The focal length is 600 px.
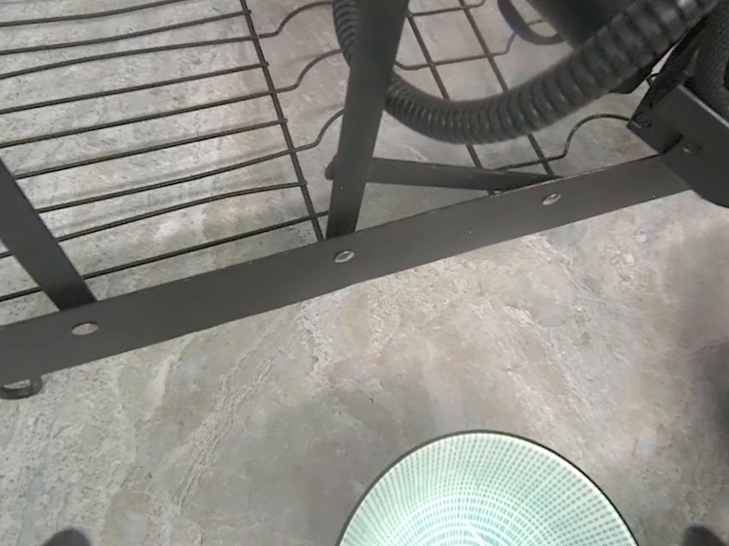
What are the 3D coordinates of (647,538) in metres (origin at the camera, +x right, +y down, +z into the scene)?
(0.125, 0.108, 0.268)

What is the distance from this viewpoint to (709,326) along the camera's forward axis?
31.1cm

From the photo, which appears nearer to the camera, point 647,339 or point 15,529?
point 15,529

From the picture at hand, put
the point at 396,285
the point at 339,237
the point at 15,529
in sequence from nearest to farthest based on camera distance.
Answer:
1. the point at 339,237
2. the point at 15,529
3. the point at 396,285

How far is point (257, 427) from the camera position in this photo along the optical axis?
0.868ft

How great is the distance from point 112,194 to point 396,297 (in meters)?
0.146

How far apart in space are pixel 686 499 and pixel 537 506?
96 millimetres

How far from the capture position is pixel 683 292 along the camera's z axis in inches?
12.46

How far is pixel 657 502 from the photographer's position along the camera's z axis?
0.901 feet

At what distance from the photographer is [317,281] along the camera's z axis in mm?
252

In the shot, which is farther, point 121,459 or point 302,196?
point 302,196

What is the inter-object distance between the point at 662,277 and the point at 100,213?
0.954 ft

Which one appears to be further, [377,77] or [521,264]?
[521,264]

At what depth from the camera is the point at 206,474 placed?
0.840ft

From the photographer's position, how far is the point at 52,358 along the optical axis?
0.748 feet

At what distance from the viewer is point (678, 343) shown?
30.5 cm

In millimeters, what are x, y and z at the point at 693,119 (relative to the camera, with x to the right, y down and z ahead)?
(120, -53, 209)

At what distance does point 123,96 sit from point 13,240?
17.4cm

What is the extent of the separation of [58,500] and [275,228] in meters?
0.138

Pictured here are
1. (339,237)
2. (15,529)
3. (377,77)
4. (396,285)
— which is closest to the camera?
(377,77)

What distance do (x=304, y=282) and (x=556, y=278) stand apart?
0.460 ft

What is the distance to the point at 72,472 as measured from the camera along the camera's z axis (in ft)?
0.820

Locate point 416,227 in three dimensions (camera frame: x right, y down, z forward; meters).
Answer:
(0.021, -0.017, 0.233)
